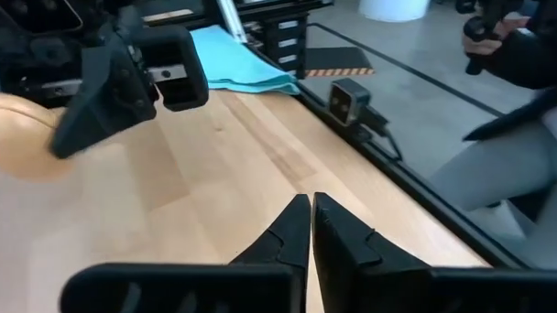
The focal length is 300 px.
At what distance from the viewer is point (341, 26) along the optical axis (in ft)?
10.13

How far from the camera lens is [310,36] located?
2.91 metres

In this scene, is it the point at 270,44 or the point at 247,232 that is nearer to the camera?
the point at 247,232

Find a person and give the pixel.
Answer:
(538, 108)

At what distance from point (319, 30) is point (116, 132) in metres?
3.16

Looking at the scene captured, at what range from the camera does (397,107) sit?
1879 millimetres

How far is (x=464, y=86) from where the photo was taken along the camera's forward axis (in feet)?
6.79

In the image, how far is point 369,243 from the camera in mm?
68

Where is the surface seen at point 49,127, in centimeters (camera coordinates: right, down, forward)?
(-12.1, -1.5, 15.9)

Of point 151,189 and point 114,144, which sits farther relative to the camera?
point 114,144

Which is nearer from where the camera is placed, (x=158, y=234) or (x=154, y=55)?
(x=154, y=55)

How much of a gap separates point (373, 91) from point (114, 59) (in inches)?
80.50

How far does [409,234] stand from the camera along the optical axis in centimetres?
26.0

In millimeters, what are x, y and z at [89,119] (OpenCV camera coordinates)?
(-110, -22, 174)

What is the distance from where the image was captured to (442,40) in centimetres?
271.5

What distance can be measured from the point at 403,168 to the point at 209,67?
347 mm

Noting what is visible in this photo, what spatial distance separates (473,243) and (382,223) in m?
0.08

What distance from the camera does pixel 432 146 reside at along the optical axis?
5.183 feet
